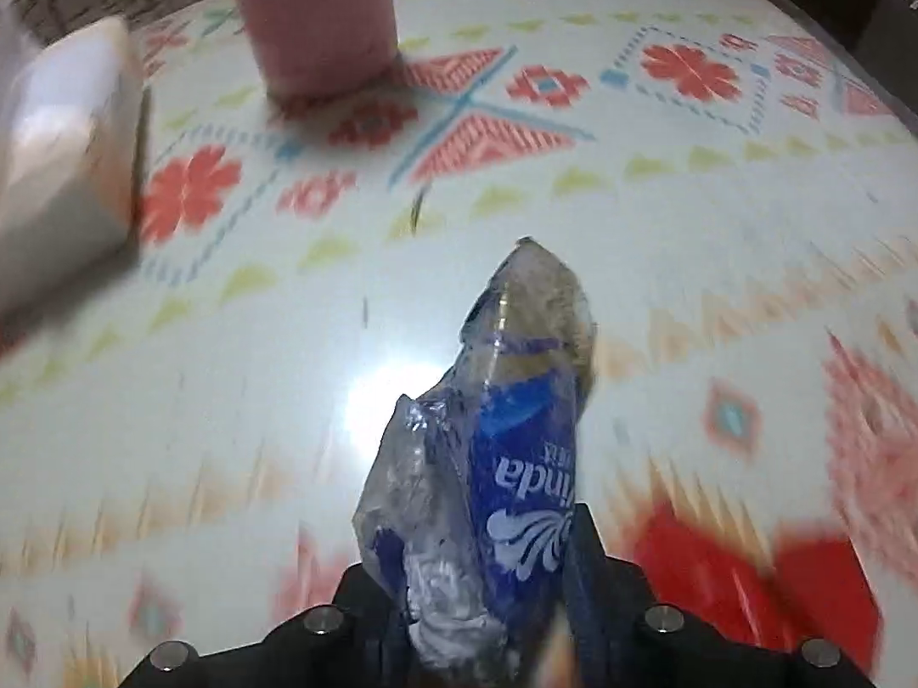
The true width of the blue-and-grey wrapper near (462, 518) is 40 mm.
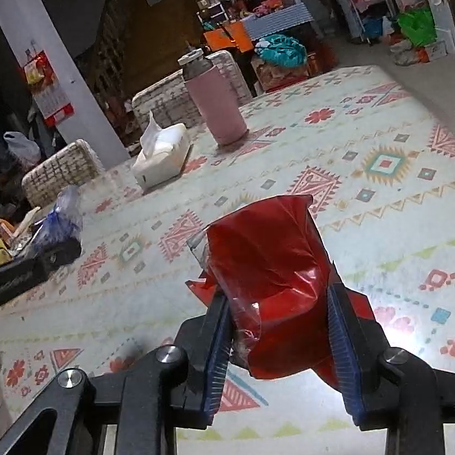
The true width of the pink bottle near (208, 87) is 75 mm.
